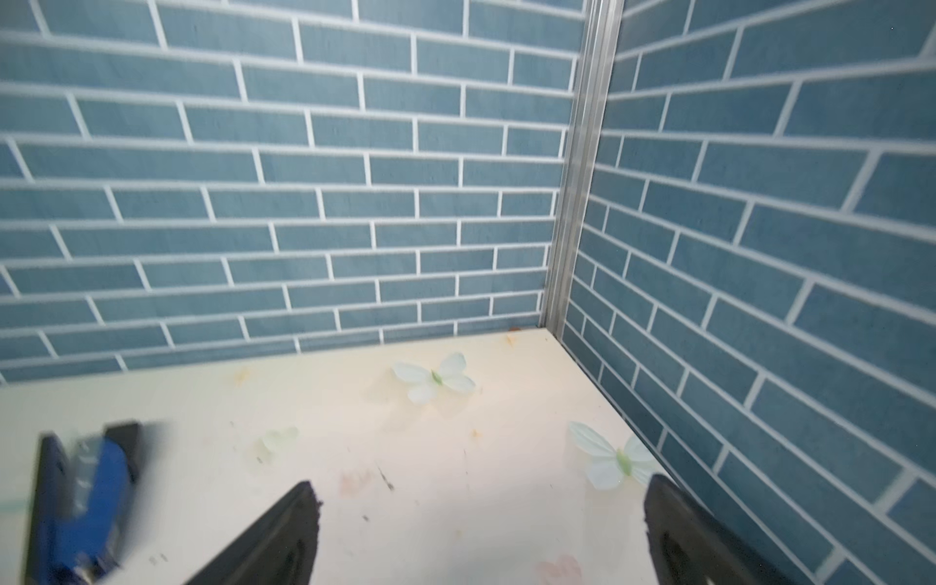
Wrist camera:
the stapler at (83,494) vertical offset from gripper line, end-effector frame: down: 16 centimetres
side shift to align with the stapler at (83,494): left: 31 centimetres
